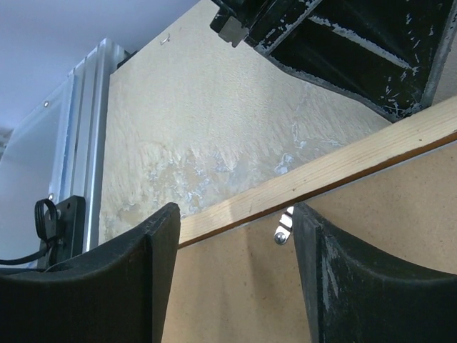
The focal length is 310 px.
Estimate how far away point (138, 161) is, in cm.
27.7
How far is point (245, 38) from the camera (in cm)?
9.8
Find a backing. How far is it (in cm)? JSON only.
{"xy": [416, 215], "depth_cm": 12.7}
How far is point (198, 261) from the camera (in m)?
0.193
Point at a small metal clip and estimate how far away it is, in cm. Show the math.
Pixel: (282, 230)
Edges: (279, 243), (292, 206)
Span in pixels = √((292 - 279)² + (243 - 206)²) = 39 px
Actual span ≈ 2.0 cm
Depth = focal length · actual span / span in pixels = 310 · 2.0 / 39 = 15.9 cm
